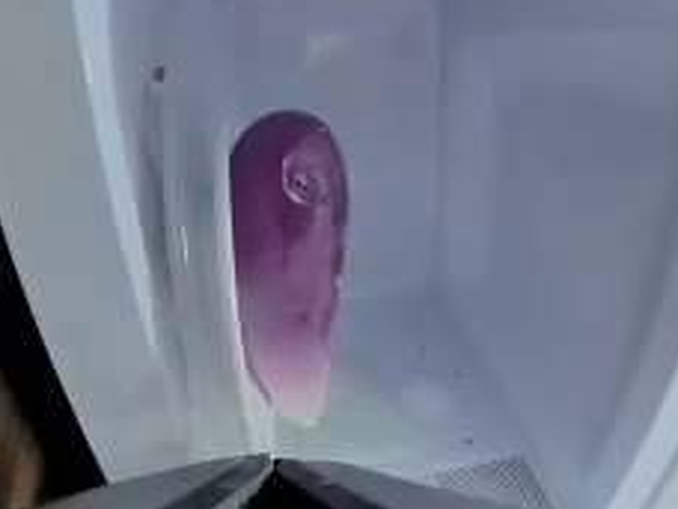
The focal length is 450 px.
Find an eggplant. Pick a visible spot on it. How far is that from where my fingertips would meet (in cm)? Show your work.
Where the fingertips would meet: at (314, 430), depth: about 11.0 cm
Eggplant: at (292, 260), depth: about 14.7 cm
Forward = object depth - fingertip depth = 14.7 - 11.0 = 3.7 cm
Right of the fingertips: about -0.5 cm
Down from the fingertips: about -4.1 cm
Distance = sqrt(forward^2 + right^2 + down^2) = sqrt(3.7^2 + (-0.5)^2 + (-4.1)^2) = 5.5 cm
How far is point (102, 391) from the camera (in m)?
0.117
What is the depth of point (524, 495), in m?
0.206
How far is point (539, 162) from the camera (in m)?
0.223
